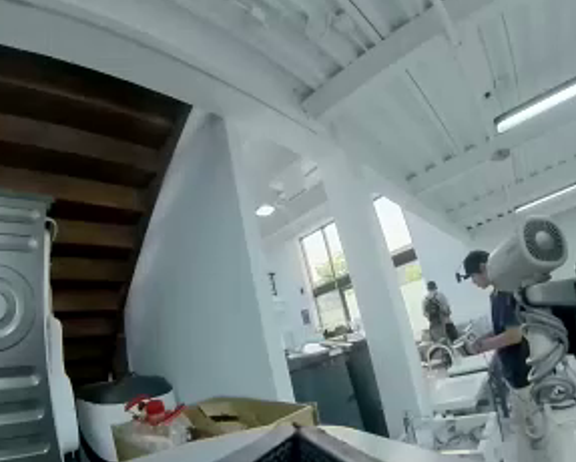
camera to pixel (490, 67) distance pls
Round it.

198 centimeters

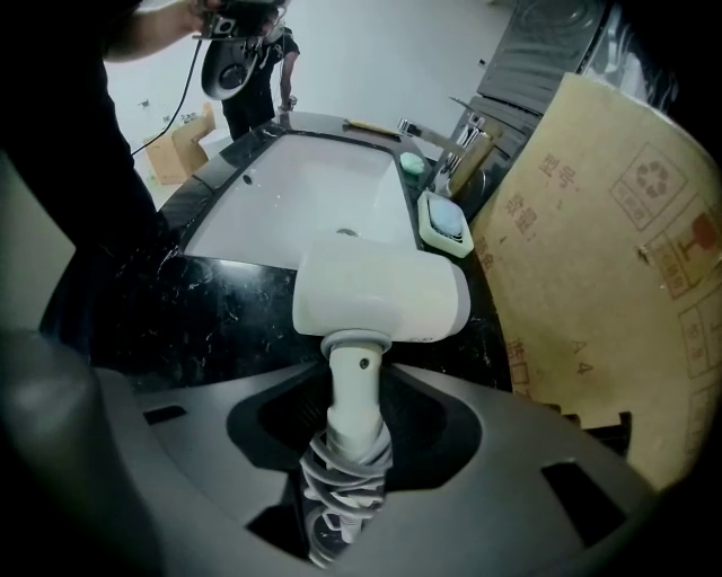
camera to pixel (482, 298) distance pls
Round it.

21 centimeters

